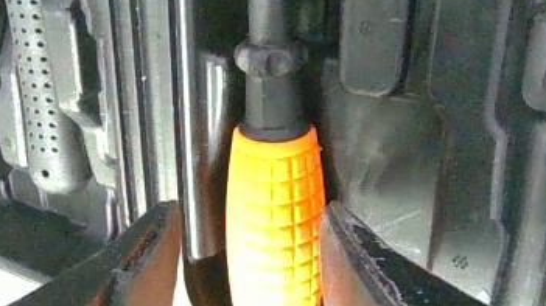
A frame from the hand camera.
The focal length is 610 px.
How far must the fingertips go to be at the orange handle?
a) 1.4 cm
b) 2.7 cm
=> a
